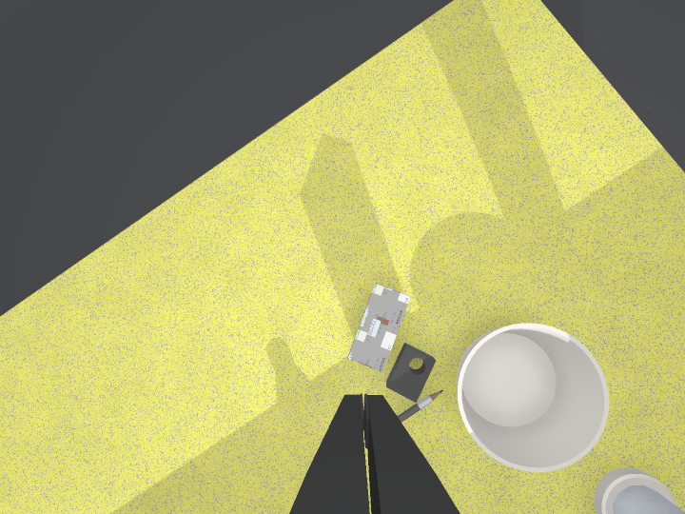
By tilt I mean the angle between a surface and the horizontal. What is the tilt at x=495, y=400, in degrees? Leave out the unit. 0
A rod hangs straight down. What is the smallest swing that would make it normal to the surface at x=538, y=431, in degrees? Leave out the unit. 77
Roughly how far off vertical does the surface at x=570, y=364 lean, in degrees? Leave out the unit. 12
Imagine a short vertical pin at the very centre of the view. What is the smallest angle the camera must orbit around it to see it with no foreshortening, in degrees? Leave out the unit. 82
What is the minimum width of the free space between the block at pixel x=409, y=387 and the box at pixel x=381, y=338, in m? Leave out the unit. 0.021
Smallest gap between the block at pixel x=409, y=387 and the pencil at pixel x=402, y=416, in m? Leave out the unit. 0.009
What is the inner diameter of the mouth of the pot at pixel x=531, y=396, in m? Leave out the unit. 0.157
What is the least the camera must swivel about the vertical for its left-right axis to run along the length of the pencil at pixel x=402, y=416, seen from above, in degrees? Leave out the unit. 34
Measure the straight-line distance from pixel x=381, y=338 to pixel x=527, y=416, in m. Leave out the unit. 0.258
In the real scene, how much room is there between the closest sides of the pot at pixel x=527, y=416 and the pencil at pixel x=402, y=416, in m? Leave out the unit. 0.020
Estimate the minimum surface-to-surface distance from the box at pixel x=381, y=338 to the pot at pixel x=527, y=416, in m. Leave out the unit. 0.087
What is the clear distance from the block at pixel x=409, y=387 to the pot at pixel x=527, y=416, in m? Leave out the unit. 0.029
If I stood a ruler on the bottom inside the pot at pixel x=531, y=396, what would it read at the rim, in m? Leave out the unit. 0.083
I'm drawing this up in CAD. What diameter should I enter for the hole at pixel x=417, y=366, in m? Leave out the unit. 0.022
